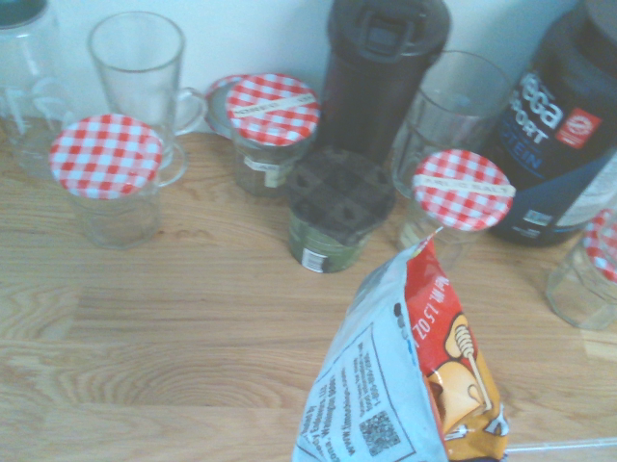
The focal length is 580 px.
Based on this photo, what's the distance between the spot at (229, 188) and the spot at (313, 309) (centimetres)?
~15.1 cm

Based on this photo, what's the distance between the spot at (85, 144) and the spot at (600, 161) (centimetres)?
~40.4 cm

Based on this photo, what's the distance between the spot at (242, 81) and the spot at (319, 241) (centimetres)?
~16.5 cm

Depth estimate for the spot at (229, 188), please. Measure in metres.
~0.576 m

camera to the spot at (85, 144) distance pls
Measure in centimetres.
~46.5 cm

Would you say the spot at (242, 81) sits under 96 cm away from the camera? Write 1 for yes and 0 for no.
1

